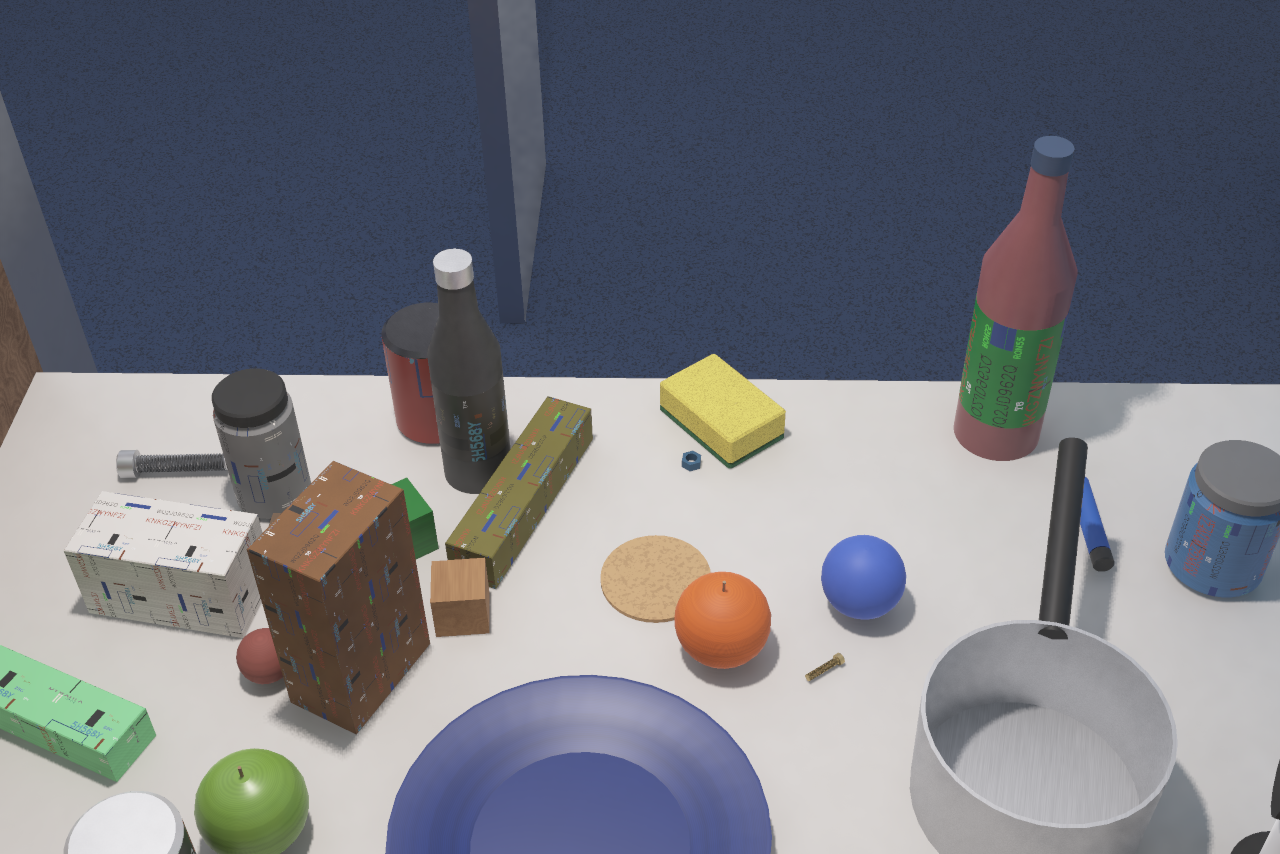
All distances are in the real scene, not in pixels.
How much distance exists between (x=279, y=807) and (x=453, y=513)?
341 mm

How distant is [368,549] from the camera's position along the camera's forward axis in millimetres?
1068

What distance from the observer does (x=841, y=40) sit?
11.621 feet

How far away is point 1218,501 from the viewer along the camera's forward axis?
1166 millimetres

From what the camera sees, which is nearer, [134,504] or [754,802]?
[754,802]

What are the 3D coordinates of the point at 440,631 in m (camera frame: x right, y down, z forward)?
(-0.158, 0.162, 1.207)

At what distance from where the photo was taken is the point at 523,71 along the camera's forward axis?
274.1cm

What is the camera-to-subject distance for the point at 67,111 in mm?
3367

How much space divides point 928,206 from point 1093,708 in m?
2.063

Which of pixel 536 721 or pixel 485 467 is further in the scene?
pixel 485 467

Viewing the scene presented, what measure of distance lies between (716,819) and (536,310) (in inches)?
72.88

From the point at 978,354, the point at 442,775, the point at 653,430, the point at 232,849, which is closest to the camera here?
the point at 232,849

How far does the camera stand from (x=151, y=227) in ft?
10.007

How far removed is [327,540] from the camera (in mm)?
1049

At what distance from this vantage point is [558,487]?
132.0 centimetres

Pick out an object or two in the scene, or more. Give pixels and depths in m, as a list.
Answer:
- nut (689, 457): 1.348 m
- bolt (826, 666): 1.177 m

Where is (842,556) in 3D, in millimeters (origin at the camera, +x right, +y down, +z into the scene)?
(157, 101, 1186)

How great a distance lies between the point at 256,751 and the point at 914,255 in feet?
6.971
